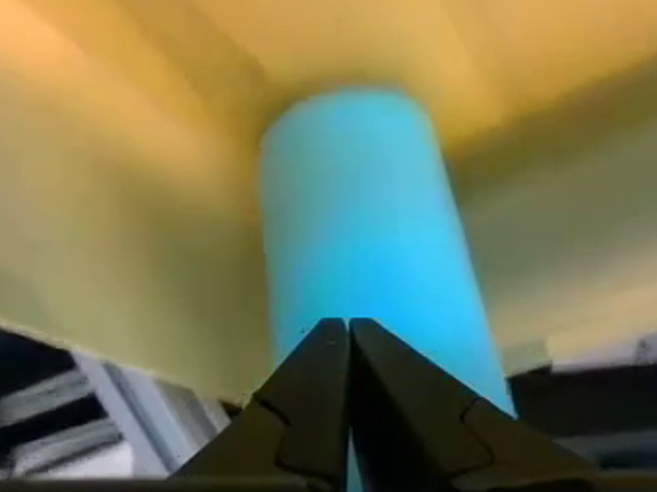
The z-distance from the camera to point <504, 461> is 0.062 m.
The camera is separated from point <431, 169> by 0.151 m.
The estimated depth of point <508, 123> from the camera is 0.179 m.
Of point <216, 18> and point <332, 465>, the one with the larger depth is point <216, 18>.
The scene depth at point <619, 159> is 0.170 m.
Going straight from point <508, 123> to point <216, 18> covers 0.087 m.
